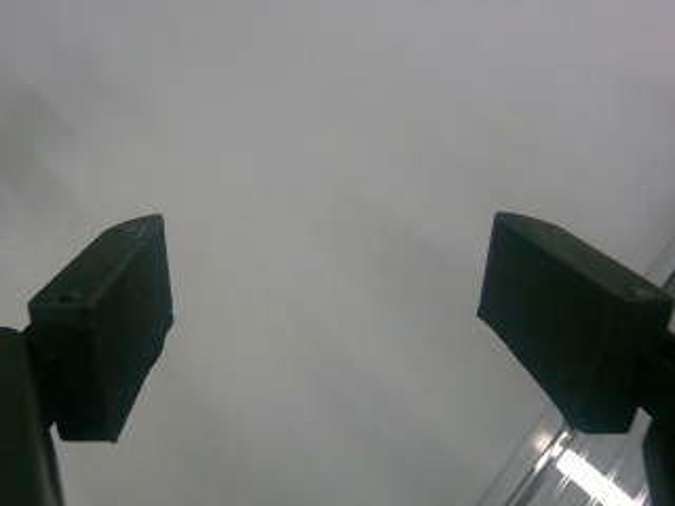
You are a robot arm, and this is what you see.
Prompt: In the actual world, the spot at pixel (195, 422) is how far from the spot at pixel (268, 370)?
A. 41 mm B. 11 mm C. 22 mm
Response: A

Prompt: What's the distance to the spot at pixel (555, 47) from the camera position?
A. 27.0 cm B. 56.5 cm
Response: A

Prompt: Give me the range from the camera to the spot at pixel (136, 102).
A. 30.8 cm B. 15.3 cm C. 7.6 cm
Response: A

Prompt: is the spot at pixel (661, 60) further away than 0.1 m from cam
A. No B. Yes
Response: B

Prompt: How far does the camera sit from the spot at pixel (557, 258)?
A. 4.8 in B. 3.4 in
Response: B

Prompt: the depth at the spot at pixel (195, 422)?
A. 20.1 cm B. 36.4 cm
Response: A

